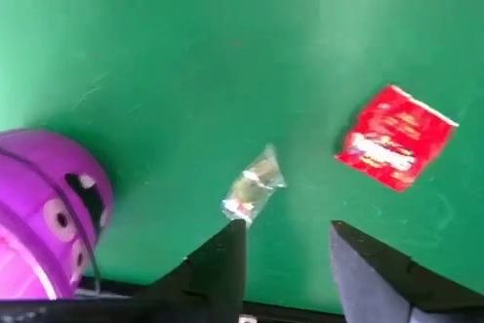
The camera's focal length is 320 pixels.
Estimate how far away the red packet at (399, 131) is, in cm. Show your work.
True span ≈ 7.1 cm
Opposite edges: (371, 177), (419, 102)
Span in pixels = √((419 − 371)² + (177 − 102)²) = 89 px
Distance from the camera = focal length × true span / span in pixels = 320 × 7.1 / 89 = 25.5 cm
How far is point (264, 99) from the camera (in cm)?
25.6
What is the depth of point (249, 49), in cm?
24.0
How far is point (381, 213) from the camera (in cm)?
29.9
